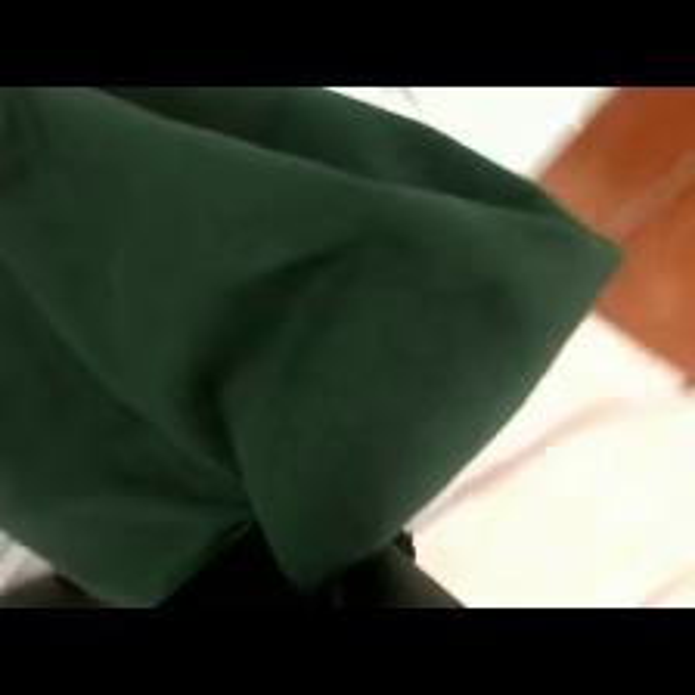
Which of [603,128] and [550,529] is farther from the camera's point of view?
[550,529]

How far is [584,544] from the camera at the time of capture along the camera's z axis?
1.877 ft

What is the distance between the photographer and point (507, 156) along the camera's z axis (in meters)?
0.37

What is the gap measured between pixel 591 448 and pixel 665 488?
0.344 feet

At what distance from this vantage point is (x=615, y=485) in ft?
1.80

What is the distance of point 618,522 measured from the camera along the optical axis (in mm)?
573

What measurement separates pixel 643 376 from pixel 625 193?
145 millimetres

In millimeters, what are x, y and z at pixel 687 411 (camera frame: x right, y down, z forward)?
(285, 18, 528)

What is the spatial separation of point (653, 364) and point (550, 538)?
0.15 meters

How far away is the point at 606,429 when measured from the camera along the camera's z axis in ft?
1.68

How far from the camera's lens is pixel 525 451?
492mm

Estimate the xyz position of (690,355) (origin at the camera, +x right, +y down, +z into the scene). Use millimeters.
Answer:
(270, -21, 495)

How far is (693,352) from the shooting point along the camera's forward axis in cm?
49.4

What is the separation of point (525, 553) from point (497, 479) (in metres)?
0.09

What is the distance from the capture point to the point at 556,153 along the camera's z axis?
1.239ft

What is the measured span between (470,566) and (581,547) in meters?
0.11

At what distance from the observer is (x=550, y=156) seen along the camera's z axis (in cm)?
37.7

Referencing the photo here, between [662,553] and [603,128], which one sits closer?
[603,128]

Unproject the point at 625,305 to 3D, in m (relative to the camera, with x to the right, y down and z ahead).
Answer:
(0.205, -0.051, 0.452)

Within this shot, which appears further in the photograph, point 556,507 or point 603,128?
point 556,507

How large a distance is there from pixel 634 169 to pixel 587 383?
0.14 meters
